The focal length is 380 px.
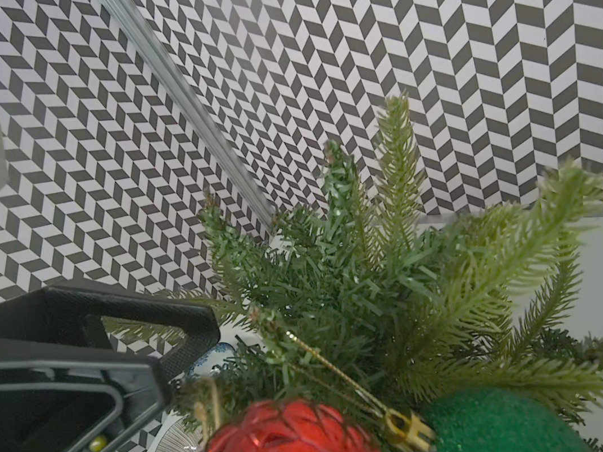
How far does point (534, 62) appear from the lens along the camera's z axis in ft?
1.502

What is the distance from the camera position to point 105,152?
645 millimetres

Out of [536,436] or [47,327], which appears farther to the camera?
[47,327]

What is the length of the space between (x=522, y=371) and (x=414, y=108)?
18.15 inches

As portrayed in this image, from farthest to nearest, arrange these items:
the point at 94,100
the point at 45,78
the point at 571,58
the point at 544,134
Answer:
the point at 94,100 → the point at 45,78 → the point at 544,134 → the point at 571,58

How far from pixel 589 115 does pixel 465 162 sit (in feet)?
0.468

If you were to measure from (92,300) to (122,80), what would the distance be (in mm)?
631

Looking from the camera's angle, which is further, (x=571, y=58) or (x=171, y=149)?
(x=171, y=149)

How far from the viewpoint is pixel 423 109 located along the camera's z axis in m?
0.558

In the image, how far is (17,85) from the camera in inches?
21.20

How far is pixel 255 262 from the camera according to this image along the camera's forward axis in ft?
0.611

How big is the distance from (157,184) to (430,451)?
0.703 meters

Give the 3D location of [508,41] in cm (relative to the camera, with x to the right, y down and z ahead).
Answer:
(21.5, -18.1, 45.5)

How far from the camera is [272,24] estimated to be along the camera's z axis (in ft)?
1.867

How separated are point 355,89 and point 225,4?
0.745 ft

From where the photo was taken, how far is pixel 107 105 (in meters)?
0.648

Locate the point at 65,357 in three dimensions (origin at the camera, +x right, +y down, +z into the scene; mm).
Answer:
(-70, 36, 102)

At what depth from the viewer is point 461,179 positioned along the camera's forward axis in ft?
1.991

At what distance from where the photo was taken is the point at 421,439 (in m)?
0.122

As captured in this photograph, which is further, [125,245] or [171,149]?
[171,149]

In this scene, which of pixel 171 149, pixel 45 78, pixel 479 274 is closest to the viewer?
pixel 479 274

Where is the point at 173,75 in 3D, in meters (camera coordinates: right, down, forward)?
(-0.247, -0.264, 0.724)

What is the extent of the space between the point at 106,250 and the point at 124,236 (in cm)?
4.2
